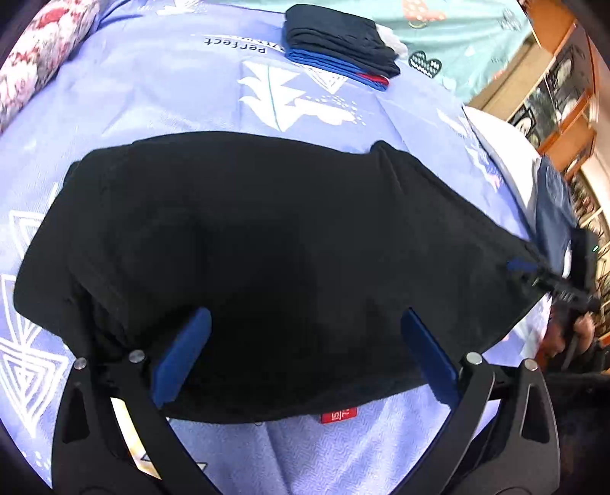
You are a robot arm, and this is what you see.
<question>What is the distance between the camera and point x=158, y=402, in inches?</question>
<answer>about 1.8 in</answer>
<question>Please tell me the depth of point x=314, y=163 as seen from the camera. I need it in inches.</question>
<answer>about 6.6 in</answer>
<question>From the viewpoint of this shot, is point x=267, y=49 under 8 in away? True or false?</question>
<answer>false</answer>
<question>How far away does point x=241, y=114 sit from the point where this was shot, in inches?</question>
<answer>about 8.2 in</answer>
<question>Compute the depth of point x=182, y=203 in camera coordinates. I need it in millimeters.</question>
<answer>about 113 mm</answer>
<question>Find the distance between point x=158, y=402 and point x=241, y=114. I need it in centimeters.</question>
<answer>about 24.2 cm</answer>
